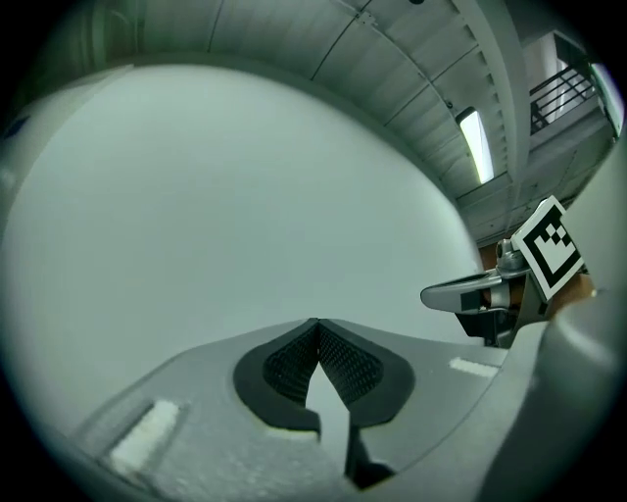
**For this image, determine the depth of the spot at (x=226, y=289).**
18.2 centimetres.

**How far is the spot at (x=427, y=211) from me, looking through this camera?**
73.1 centimetres.

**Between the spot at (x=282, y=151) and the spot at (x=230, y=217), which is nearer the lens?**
The spot at (x=230, y=217).

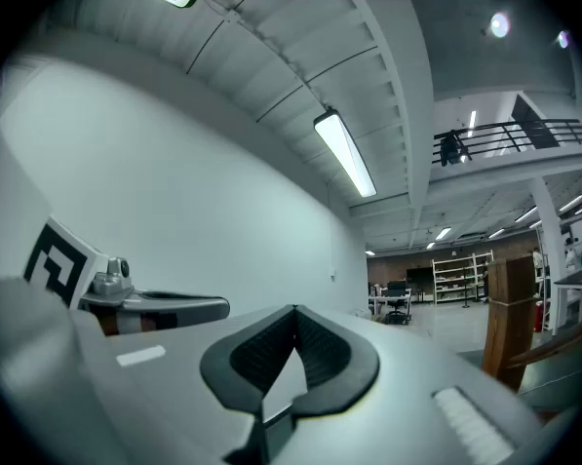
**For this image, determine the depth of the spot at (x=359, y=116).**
104.8 centimetres.

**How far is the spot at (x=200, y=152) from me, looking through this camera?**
74.6 centimetres.

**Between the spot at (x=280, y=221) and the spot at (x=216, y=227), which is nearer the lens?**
The spot at (x=216, y=227).

